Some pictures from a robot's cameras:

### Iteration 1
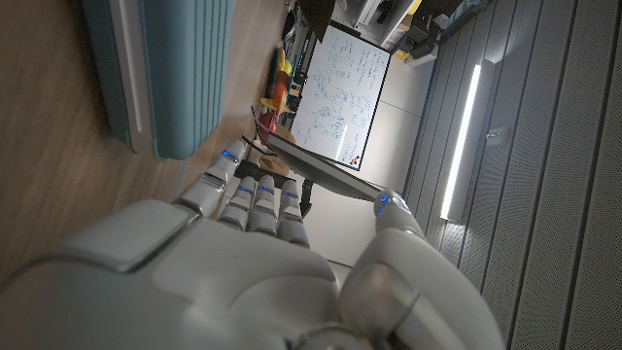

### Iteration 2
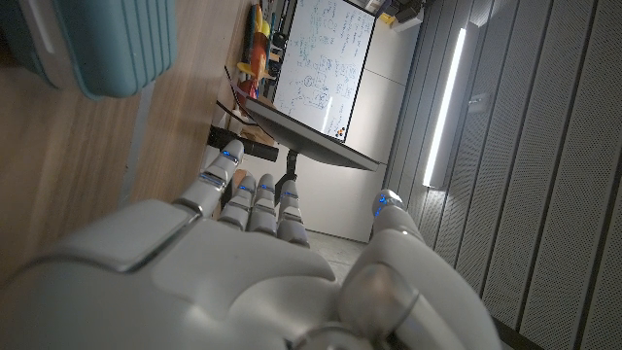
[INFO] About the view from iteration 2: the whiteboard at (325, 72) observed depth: 2.04 m
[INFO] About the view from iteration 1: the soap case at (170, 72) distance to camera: 0.11 m
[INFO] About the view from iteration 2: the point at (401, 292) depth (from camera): 0.05 m
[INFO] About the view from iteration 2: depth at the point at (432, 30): 2.23 m
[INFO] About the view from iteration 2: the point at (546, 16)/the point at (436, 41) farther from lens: The point at (436, 41)
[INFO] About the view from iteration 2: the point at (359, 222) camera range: 2.40 m
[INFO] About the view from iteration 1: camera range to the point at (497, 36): 1.79 m
